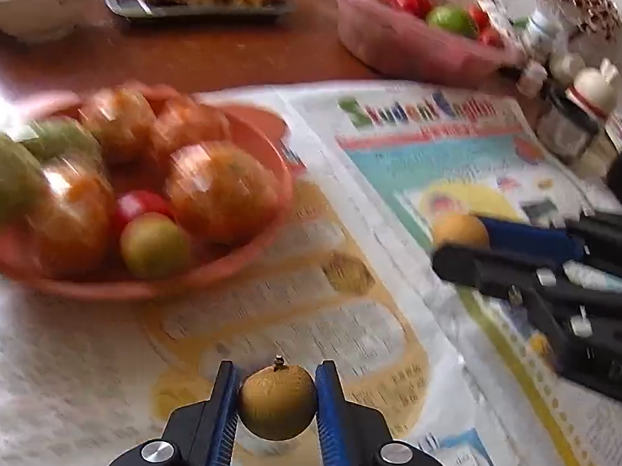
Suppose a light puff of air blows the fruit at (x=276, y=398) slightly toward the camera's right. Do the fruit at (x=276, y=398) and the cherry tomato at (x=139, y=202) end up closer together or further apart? further apart
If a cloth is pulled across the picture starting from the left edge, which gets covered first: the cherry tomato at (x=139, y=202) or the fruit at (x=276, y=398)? the cherry tomato
